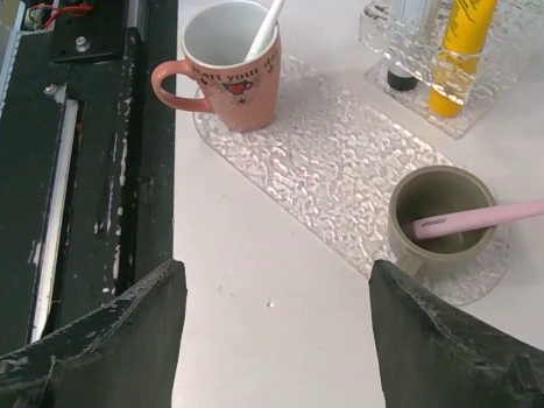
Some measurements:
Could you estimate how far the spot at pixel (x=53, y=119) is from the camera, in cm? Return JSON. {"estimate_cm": 44.7}
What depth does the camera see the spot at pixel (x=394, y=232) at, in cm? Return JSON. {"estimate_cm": 31.1}
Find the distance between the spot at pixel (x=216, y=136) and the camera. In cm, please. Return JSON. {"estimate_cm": 42.5}
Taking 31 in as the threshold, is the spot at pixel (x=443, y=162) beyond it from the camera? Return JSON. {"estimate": false}
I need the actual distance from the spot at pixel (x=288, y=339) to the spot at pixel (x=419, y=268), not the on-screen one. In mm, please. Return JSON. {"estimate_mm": 100}
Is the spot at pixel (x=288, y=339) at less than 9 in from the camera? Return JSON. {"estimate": false}
